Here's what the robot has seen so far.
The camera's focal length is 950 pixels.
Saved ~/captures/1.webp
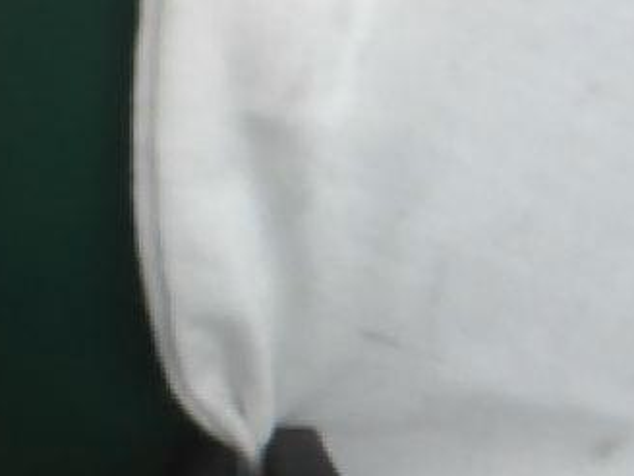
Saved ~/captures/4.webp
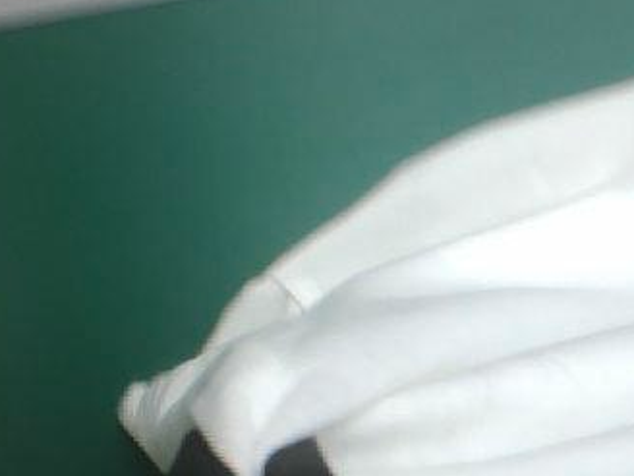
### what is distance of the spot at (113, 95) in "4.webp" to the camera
0.413 metres

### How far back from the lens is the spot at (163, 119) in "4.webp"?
0.407 metres

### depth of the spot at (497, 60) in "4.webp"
0.416 metres

